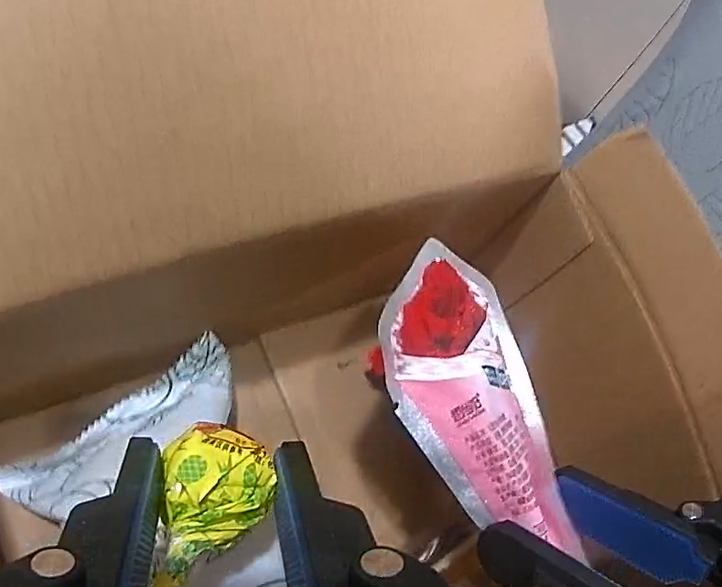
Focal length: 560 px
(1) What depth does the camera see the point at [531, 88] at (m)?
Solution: ~0.180 metres
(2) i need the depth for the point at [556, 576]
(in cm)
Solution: ~11.3 centimetres
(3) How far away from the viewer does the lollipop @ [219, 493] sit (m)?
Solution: ~0.105 metres
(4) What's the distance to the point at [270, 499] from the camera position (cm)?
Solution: ~11.2 centimetres
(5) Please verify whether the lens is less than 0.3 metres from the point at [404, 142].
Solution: yes
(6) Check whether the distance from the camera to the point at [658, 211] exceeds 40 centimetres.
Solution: no
